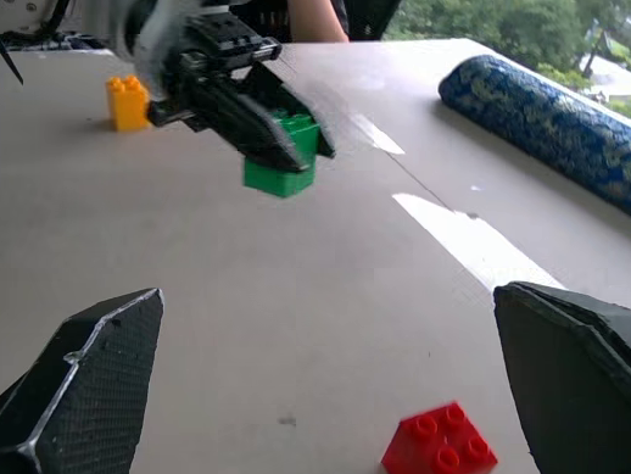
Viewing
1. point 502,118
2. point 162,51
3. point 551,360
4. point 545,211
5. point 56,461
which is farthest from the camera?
point 502,118

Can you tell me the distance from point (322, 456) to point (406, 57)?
0.644 m

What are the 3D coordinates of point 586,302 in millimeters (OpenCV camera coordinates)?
(45, 11, 81)

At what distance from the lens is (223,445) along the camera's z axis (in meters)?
0.217

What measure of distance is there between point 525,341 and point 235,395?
180 mm

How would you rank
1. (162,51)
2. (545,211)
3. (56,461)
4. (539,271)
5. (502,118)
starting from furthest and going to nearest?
(502,118)
(545,211)
(539,271)
(162,51)
(56,461)

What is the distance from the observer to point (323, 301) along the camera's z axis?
297 millimetres

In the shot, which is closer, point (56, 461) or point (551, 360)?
point (56, 461)

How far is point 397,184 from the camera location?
42.7cm

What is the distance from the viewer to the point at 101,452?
0.068 meters

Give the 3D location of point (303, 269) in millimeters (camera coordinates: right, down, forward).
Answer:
(-8, 22, 317)

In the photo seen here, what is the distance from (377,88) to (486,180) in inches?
8.69

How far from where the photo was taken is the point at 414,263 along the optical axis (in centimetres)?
33.9

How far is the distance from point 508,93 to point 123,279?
43.5 centimetres

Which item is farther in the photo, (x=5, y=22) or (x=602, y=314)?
(x=5, y=22)

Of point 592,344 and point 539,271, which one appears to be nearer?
point 592,344

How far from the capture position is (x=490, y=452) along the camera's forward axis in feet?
0.645

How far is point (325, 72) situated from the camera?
63.7 cm

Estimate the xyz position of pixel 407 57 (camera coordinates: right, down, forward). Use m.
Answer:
(0.137, -0.269, 0.730)

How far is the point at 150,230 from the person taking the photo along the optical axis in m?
0.329

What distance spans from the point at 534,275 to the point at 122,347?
32.9 cm

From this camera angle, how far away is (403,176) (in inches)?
17.36

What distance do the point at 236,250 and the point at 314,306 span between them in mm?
69
